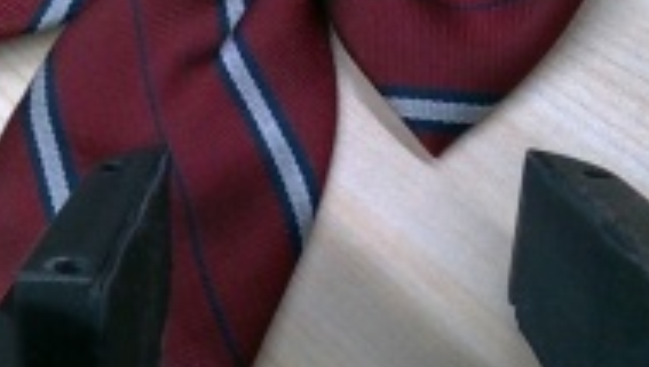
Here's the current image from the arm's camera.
Q: Which one is deeper in the image, the surface at column 235, row 341 or the surface at column 616, row 252? Return JSON.
A: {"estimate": "surface at column 235, row 341"}
Q: What depth would a depth sensor at the camera report for the surface at column 592, row 36 (mm)? Return JSON.
A: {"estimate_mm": 126}
Q: Can you see whether the surface at column 400, row 121 or the surface at column 8, row 365 is farther from the camera? Return JSON.
A: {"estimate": "surface at column 400, row 121"}
Q: distance from camera to the surface at column 434, row 300 (mm)? Return JSON.
A: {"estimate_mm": 119}
Q: Estimate depth: the surface at column 472, row 330. Give it in mm. Return JSON.
A: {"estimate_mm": 116}
Q: I'm wondering how far the surface at column 8, row 365 is from the surface at column 592, row 36. Give it in mm. Return JSON.
A: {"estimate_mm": 104}
Q: Kindly provide the distance between the surface at column 472, row 330 and the surface at column 400, row 121. Give it in mm. Return JSON.
A: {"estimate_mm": 36}
